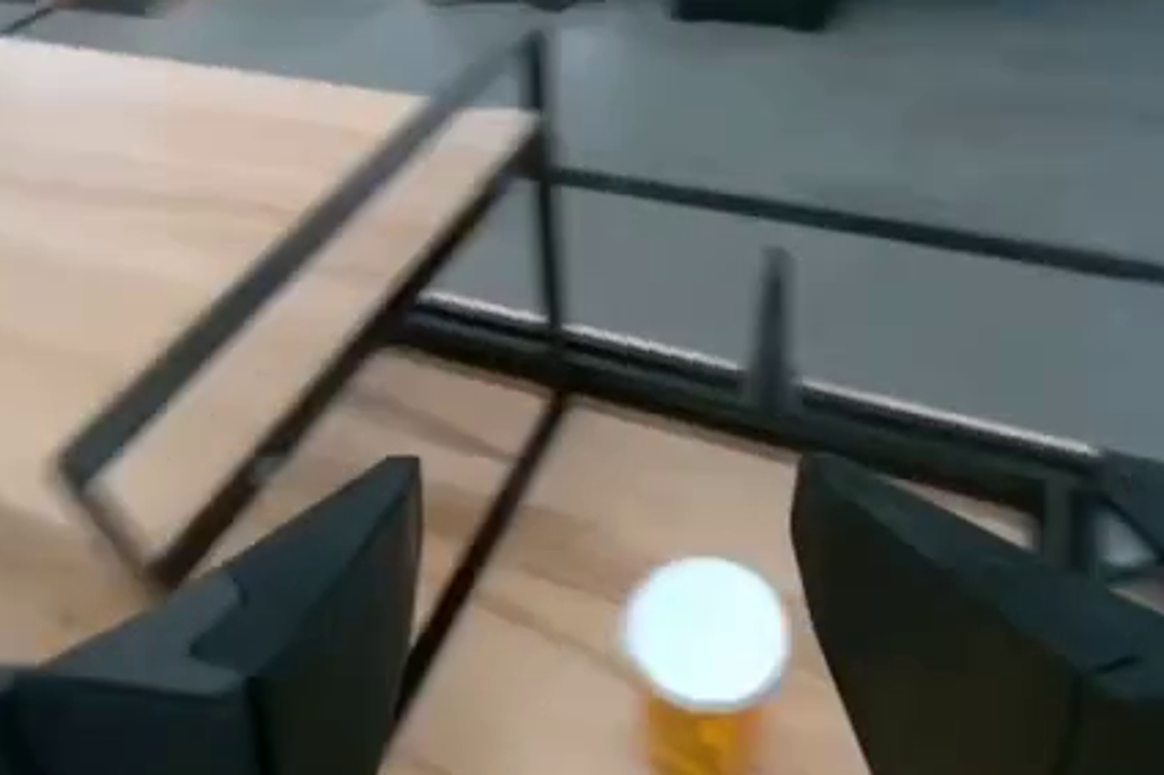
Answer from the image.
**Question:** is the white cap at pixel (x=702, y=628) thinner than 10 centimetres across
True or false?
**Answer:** True.

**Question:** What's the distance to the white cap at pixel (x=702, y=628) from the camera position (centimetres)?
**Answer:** Roughly 25 centimetres.

